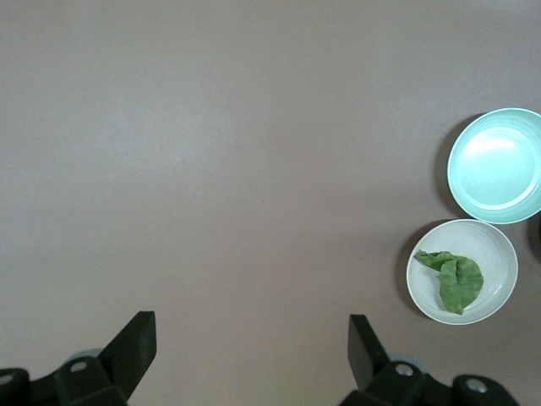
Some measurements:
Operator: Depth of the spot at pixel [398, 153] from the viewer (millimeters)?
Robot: 581 mm
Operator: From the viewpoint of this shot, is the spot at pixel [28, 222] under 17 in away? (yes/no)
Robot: no
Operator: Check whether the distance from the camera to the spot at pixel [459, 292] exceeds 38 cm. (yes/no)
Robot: yes
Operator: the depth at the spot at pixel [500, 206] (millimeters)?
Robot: 581 mm
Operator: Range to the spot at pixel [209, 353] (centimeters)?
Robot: 63.9 cm
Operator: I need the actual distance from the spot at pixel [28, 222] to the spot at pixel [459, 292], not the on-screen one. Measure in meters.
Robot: 0.805 m
